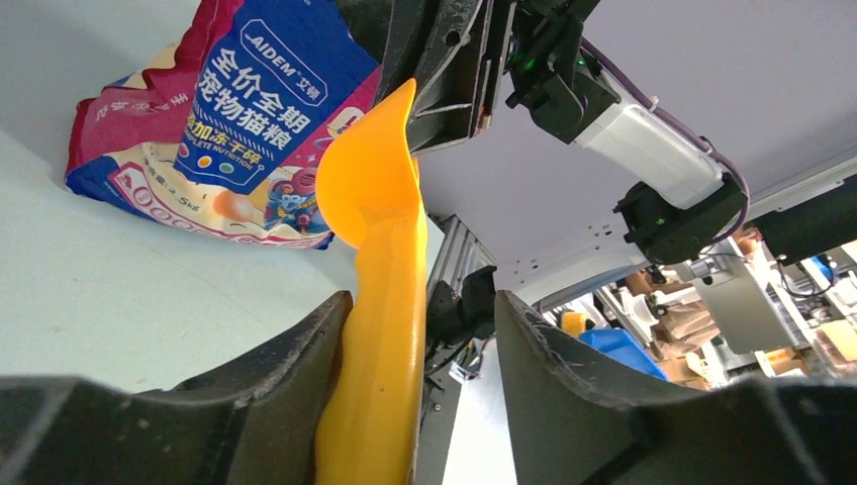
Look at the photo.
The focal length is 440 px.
TCP-closest the scoop handle located at x=370, y=416 or the bag located at x=203, y=135 - The scoop handle
